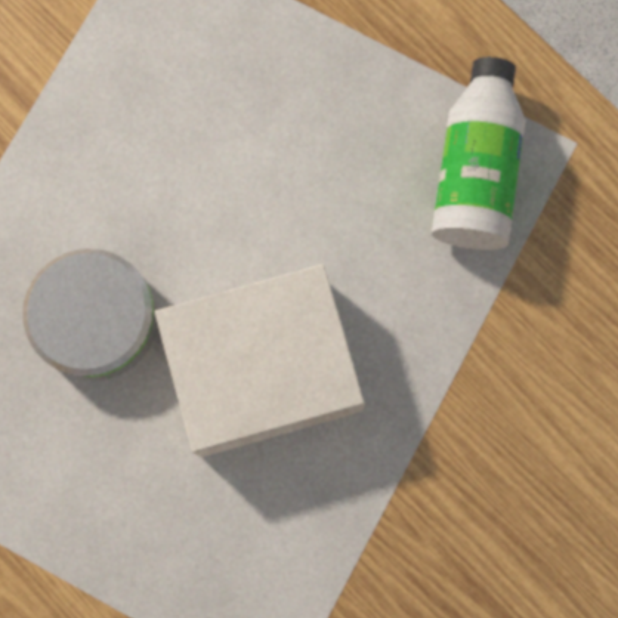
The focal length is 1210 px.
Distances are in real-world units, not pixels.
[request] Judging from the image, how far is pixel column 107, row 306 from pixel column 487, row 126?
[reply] 27.5 centimetres.
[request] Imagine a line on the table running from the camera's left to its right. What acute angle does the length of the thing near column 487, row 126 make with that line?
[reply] 81°.
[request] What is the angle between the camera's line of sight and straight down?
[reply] 11°.
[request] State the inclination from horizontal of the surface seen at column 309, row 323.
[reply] 0°.
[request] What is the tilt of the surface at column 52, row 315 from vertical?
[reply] 90°.
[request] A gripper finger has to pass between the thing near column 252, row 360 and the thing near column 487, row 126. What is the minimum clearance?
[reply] 7.6 centimetres.
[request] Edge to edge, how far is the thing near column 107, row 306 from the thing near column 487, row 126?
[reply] 19.1 centimetres.
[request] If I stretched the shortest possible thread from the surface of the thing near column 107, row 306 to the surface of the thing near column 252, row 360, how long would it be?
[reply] 0.5 centimetres.
